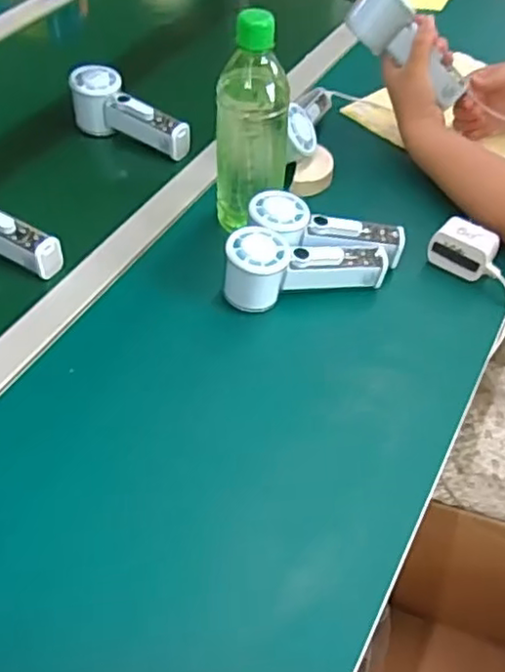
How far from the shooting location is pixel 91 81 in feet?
2.53

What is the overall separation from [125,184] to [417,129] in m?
0.37

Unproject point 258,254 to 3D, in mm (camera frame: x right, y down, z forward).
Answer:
(6, -71, 573)

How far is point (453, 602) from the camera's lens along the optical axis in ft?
3.26

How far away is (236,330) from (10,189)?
0.38 meters

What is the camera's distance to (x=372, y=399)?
556 millimetres

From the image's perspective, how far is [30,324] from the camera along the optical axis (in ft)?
1.93

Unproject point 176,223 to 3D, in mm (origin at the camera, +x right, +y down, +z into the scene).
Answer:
(-78, -115, 681)

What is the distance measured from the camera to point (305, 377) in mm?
577

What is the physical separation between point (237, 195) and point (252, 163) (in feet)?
0.12

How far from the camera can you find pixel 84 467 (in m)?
0.51

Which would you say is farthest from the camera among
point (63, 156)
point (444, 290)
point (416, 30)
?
point (63, 156)

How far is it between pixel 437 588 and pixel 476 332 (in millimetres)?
586

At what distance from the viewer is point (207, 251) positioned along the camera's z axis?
65.6cm

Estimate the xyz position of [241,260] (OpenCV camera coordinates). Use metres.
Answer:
(-0.009, -0.065, 0.569)

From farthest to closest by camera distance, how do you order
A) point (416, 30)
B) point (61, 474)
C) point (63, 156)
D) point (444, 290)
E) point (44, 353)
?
1. point (63, 156)
2. point (416, 30)
3. point (444, 290)
4. point (44, 353)
5. point (61, 474)

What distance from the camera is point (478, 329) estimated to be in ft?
1.97

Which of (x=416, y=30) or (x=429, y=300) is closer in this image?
(x=429, y=300)

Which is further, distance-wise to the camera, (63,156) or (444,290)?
(63,156)

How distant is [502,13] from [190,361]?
876mm

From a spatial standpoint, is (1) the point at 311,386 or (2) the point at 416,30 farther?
(2) the point at 416,30

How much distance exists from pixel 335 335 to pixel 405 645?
2.314ft

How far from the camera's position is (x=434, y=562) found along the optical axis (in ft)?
3.19
